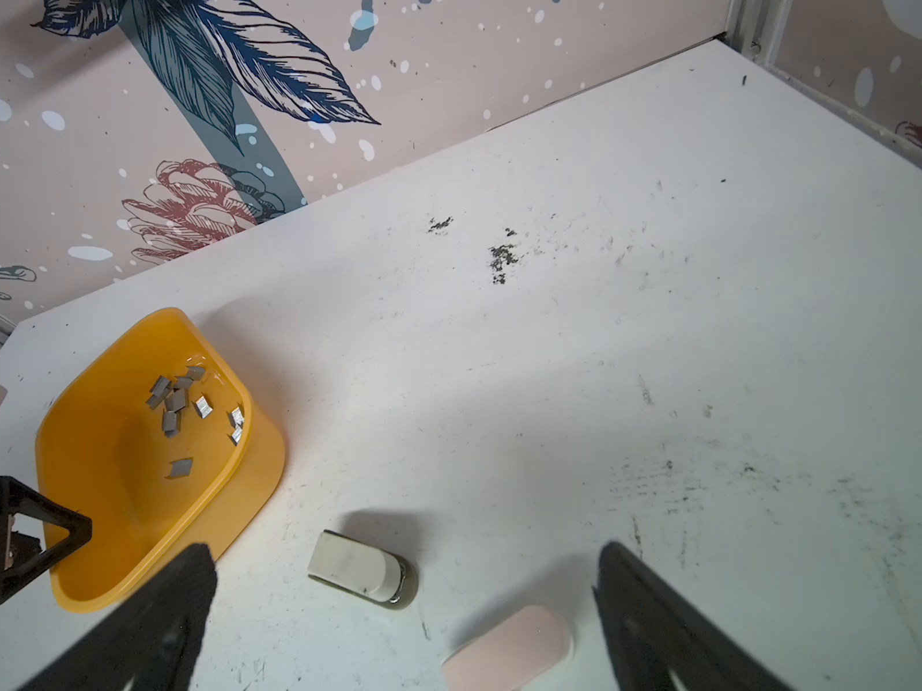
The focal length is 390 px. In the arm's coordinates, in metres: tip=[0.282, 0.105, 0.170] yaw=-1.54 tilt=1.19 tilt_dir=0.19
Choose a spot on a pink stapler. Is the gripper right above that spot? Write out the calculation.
Pink stapler: at (509, 646)
Where the gripper would land: (499, 618)
Error right in the picture ≈ 0.003 m
Error up in the picture ≈ -0.010 m
Picture right, in the arm's axes = (cos(yaw), sin(yaw)) = (cos(-1.54), sin(-1.54)) = (0.031, -1.000)
Picture up, in the arm's axes = (-sin(yaw), cos(yaw)) = (1.000, 0.031)
Move = error right × picture right + error up × picture up = 0.003 × (0.031, -1.000) + (-0.010) × (1.000, 0.031) = (-0.010, -0.003) m
Goal = tip + move = (0.282, 0.105) + (-0.010, -0.003) = (0.272, 0.102) m
Distance to move = √((-0.010)² + (-0.003)²) = 0.010 m
Lined up (within 0.02 m)? 0.010 < 0.02, so yes
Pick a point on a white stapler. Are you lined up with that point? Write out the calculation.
White stapler: at (362, 569)
Where the gripper would land: (499, 618)
Error right in the picture ≈ -0.071 m
Error up in the picture ≈ 0.024 m
Picture right, in the arm's axes = (cos(yaw), sin(yaw)) = (cos(-1.54), sin(-1.54)) = (0.031, -1.000)
Picture up, in the arm's axes = (-sin(yaw), cos(yaw)) = (1.000, 0.031)
Move = error right × picture right + error up × picture up = -0.071 × (0.031, -1.000) + 0.024 × (1.000, 0.031) = (0.022, 0.072) m
Goal = tip + move = (0.282, 0.105) + (0.022, 0.072) = (0.304, 0.177) m
Distance to move = √(0.022² + 0.072²) = 0.075 m
Lined up (within 0.02 m)? 0.075 ≥ 0.02, so no
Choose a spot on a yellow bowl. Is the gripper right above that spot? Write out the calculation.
Yellow bowl: at (260, 467)
Where the gripper would land: (499, 618)
Error right in the picture ≈ -0.155 m
Error up in the picture ≈ 0.091 m
Picture right, in the arm's axes = (cos(yaw), sin(yaw)) = (cos(-1.54), sin(-1.54)) = (0.031, -1.000)
Picture up, in the arm's axes = (-sin(yaw), cos(yaw)) = (1.000, 0.031)
Move = error right × picture right + error up × picture up = -0.155 × (0.031, -1.000) + 0.091 × (1.000, 0.031) = (0.086, 0.158) m
Goal = tip + move = (0.282, 0.105) + (0.086, 0.158) = (0.368, 0.263) m
Distance to move = √(0.086² + 0.158²) = 0.180 m
Lined up (within 0.02 m)? 0.180 ≥ 0.02, so no
